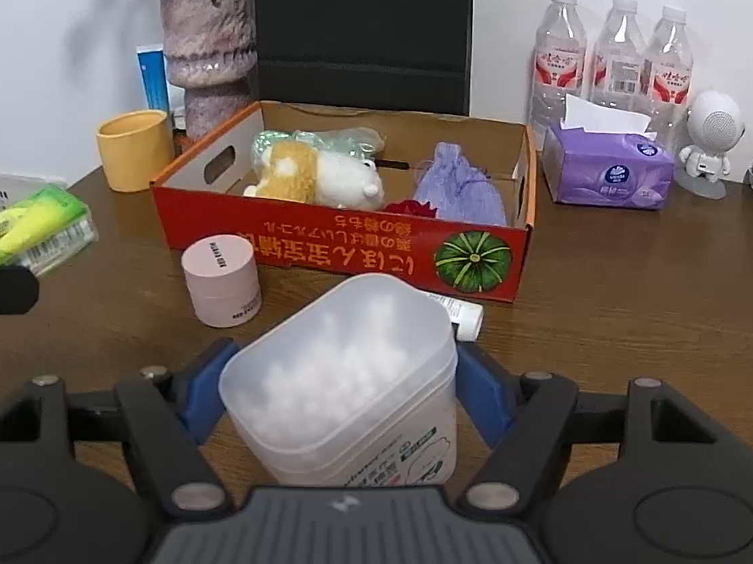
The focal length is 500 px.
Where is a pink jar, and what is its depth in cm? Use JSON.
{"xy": [221, 283], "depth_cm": 35.1}
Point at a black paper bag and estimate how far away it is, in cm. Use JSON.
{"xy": [364, 2], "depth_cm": 51.5}
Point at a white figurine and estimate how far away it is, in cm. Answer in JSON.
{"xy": [711, 143], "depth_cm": 50.7}
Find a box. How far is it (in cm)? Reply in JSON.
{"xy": [347, 248], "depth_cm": 40.0}
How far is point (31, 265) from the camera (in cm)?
16.8
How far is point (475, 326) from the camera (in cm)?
33.5
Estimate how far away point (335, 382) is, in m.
0.12
